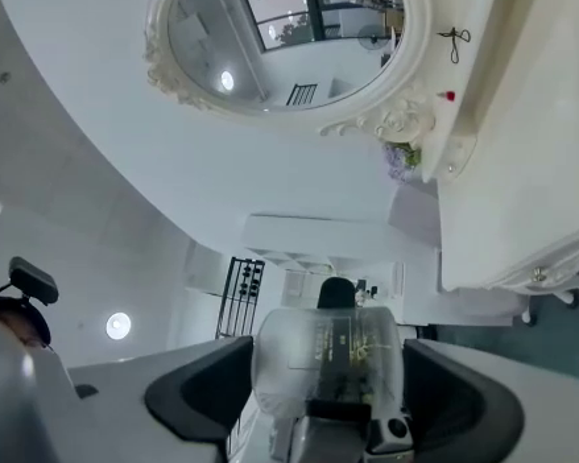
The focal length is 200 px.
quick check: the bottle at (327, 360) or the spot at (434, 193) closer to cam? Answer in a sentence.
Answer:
The nearer to the camera, of the bottle at (327, 360) and the spot at (434, 193), is the bottle at (327, 360).
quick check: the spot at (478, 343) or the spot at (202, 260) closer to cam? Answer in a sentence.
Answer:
The nearer to the camera, of the spot at (478, 343) and the spot at (202, 260), is the spot at (478, 343).
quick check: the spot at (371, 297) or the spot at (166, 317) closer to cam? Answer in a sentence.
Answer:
The nearer to the camera, of the spot at (371, 297) and the spot at (166, 317), is the spot at (371, 297).
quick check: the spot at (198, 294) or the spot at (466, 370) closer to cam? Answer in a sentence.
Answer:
The nearer to the camera, of the spot at (198, 294) and the spot at (466, 370), is the spot at (466, 370).
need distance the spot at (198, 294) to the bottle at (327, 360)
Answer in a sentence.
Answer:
The Euclidean distance from the spot at (198, 294) to the bottle at (327, 360) measures 4.94 meters.
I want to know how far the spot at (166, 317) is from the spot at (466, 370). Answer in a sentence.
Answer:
Measured point to point, the spot at (166, 317) and the spot at (466, 370) are 5.12 meters apart.
